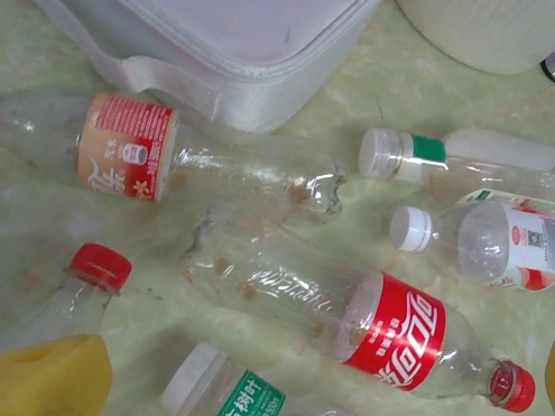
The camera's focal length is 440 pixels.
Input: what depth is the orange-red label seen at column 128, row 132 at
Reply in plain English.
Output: Along the camera's viewing axis, the orange-red label seen at column 128, row 132 is 9.9 in out.
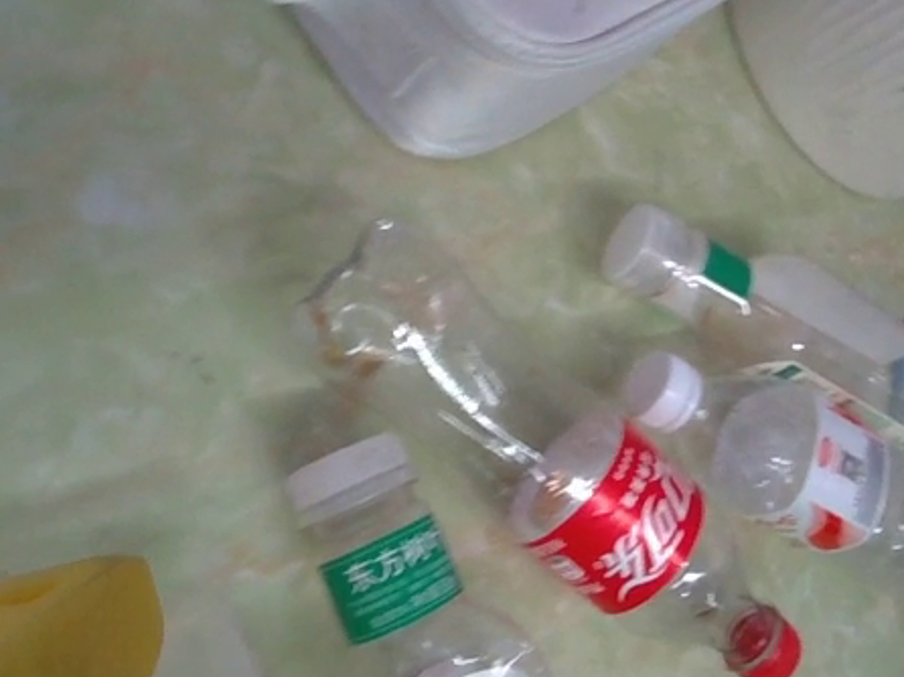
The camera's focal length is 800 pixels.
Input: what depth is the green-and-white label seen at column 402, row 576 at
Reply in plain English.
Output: Along the camera's viewing axis, the green-and-white label seen at column 402, row 576 is 9.7 in out.
